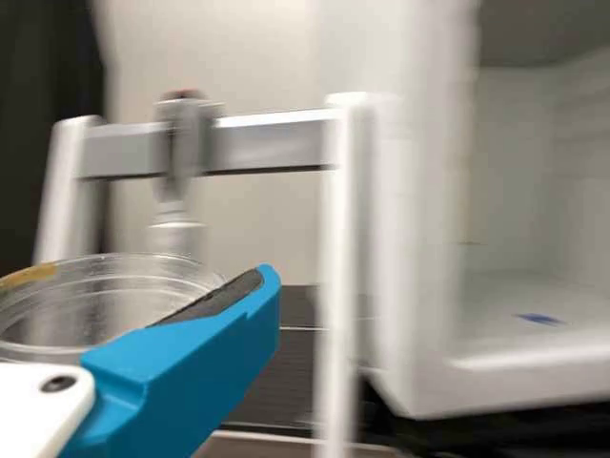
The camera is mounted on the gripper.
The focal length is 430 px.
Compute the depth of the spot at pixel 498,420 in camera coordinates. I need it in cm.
28.8 cm
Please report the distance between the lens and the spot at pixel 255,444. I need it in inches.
13.3 in
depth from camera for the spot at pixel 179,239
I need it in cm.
33.2 cm
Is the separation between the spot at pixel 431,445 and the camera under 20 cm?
nope
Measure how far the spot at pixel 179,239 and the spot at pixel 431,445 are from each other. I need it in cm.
22.7 cm
